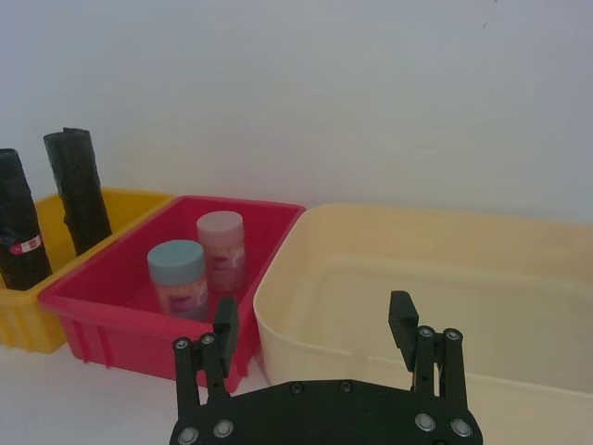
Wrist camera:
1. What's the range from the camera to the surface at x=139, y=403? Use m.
0.289
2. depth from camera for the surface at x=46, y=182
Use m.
0.639
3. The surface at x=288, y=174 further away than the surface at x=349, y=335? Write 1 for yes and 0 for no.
1
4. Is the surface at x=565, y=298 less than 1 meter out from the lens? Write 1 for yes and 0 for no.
1
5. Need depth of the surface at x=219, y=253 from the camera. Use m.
0.390
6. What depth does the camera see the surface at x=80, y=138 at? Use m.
0.421
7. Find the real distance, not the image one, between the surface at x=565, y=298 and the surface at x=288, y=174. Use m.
0.375
